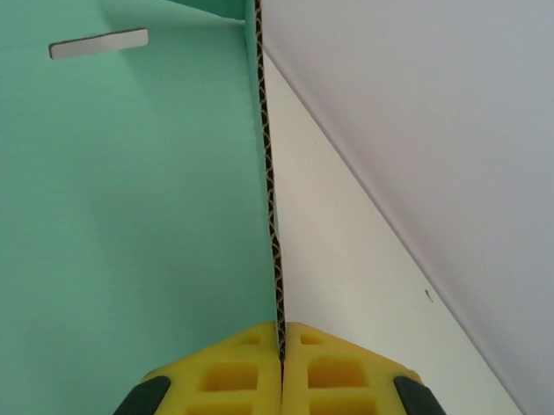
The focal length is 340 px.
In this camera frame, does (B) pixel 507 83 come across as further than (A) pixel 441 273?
No

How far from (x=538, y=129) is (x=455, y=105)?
3.81 inches

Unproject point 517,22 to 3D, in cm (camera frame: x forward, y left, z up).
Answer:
(37.7, -26.7, 20.6)

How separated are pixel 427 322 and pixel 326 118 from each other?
0.342m

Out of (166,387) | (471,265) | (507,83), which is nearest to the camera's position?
(166,387)

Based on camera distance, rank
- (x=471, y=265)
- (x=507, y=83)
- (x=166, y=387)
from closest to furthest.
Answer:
(x=166, y=387) < (x=507, y=83) < (x=471, y=265)

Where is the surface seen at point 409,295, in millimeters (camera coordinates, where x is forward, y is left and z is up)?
(440, -170, -114)

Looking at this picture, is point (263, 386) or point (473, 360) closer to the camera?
point (263, 386)

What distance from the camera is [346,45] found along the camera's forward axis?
20.51 inches

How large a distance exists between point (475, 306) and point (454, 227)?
123 mm

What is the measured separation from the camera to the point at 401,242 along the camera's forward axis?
0.524 meters

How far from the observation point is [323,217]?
425mm

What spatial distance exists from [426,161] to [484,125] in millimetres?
88

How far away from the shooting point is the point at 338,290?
37.4 cm

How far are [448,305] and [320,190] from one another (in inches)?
10.36

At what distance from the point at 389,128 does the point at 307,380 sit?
1.644 ft

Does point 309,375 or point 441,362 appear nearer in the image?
point 309,375

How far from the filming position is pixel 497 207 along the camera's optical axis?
1.459 feet

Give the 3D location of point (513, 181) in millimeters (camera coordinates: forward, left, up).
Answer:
(424, -295, 32)

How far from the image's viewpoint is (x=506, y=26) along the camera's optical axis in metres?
0.384

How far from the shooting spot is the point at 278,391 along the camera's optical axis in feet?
0.197

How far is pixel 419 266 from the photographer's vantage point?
515mm

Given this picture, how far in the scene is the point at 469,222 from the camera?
475 mm
